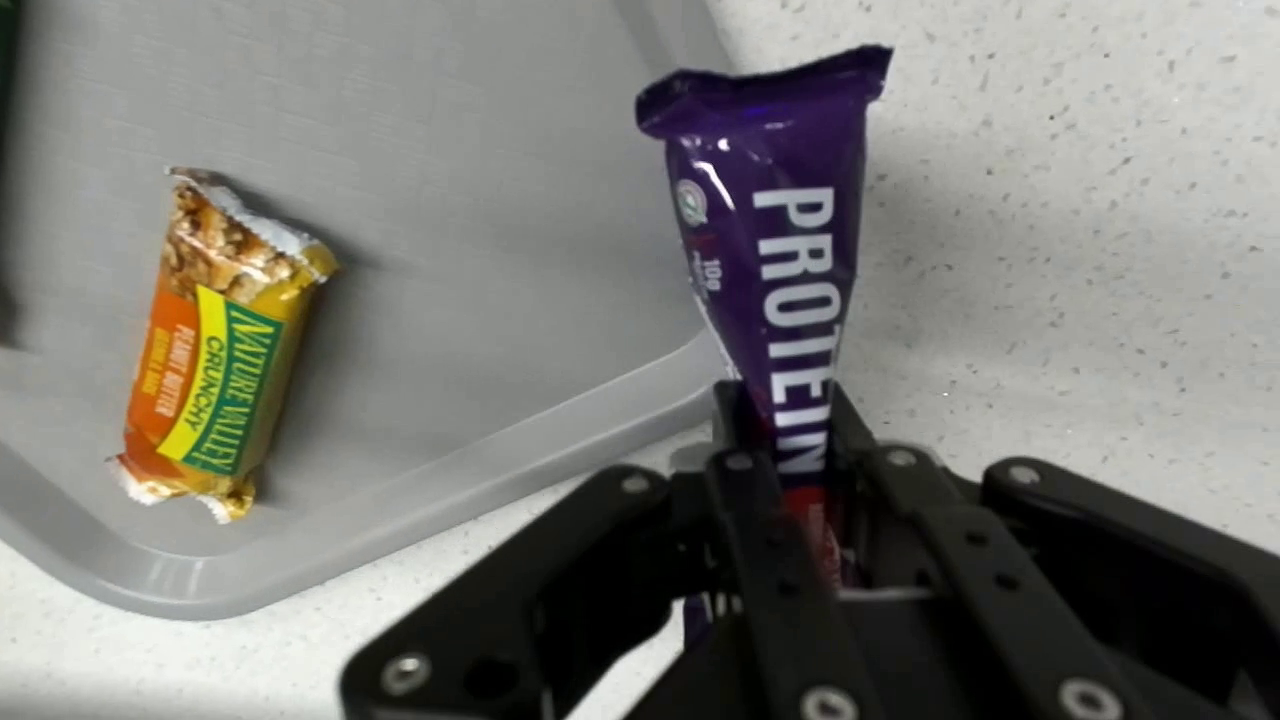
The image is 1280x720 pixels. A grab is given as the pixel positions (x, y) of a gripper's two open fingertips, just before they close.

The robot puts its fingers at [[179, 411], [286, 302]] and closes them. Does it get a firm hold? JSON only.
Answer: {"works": false, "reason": "too_narrow"}

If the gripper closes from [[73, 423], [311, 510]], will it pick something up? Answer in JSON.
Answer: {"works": false, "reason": "off_balance"}

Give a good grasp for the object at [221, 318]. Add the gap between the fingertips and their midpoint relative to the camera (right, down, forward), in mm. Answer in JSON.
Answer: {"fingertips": [[128, 318], [326, 397]], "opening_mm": 63, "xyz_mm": [-136, 3, 239]}

